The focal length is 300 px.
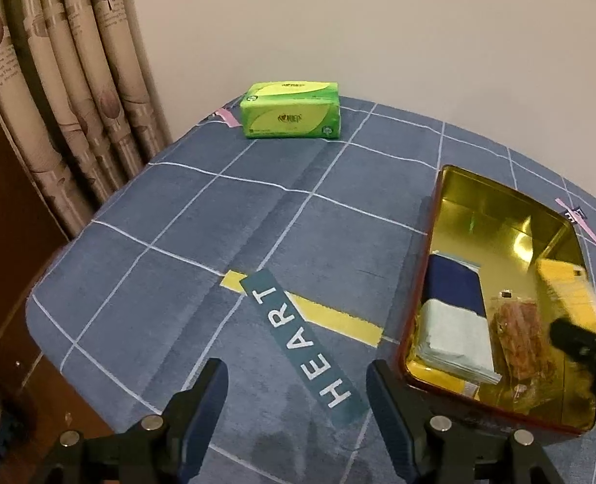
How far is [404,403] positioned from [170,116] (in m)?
0.889

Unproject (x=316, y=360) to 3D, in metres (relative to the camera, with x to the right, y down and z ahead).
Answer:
(0.013, 0.084, 0.199)

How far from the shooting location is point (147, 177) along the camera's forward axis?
367 millimetres

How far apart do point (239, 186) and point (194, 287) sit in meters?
0.138

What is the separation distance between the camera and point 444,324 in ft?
0.571

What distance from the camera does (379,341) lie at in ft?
0.681

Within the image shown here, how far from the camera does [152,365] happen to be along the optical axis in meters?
0.196

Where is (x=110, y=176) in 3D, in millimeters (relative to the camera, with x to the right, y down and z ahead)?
(-509, -197, 688)

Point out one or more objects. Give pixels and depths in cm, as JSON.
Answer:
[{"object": "tin", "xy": [417, 289], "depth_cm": 18.4}, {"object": "tabletop", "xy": [184, 221], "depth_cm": 30.1}]

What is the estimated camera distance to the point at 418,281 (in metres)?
0.190

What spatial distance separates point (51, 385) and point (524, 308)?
3.504ft

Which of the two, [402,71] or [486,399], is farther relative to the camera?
[402,71]

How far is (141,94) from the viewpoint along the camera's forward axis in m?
0.667

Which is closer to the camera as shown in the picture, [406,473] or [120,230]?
[406,473]

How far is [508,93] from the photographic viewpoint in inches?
14.28

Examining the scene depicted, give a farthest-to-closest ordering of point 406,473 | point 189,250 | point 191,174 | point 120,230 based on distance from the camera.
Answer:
1. point 191,174
2. point 120,230
3. point 189,250
4. point 406,473

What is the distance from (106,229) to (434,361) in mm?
356

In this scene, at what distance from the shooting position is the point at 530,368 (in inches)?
6.41
